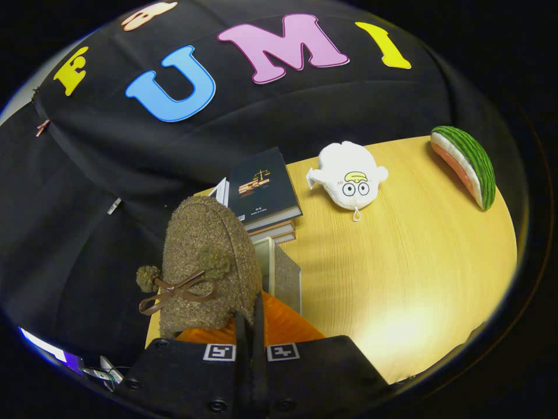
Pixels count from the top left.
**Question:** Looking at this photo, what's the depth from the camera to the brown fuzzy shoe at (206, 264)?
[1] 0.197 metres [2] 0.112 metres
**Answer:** 2

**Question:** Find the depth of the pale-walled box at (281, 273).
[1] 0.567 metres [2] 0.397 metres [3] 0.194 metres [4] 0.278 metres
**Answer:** 4

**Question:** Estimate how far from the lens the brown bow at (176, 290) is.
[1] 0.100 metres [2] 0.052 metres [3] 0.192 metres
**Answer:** 1

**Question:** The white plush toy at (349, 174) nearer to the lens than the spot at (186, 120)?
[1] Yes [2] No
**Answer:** 1

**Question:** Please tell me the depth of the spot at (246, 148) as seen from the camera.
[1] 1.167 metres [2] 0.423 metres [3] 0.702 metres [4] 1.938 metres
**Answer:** 3

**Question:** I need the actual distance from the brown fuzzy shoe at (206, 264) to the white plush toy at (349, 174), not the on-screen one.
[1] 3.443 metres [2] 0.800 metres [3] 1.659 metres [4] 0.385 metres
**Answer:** 4

